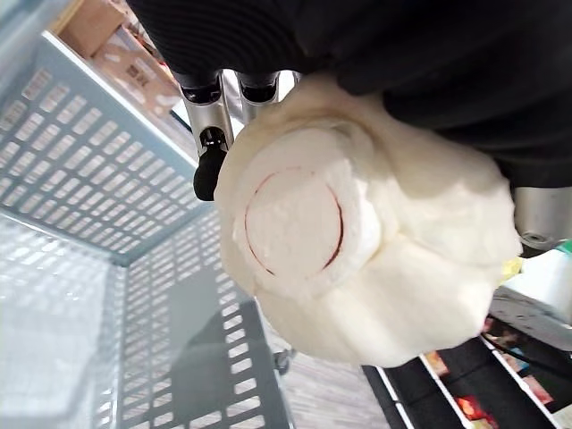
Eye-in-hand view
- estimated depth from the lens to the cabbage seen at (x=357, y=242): 2.5 in
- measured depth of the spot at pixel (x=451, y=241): 2.6 in
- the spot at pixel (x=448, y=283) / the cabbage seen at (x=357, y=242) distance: 1.0 in
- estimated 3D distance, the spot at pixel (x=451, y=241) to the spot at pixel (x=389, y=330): 1.2 in
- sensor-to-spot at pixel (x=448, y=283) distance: 2.7 in
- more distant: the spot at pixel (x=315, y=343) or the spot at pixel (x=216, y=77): The spot at pixel (x=216, y=77)
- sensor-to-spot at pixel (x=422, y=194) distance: 2.6 in
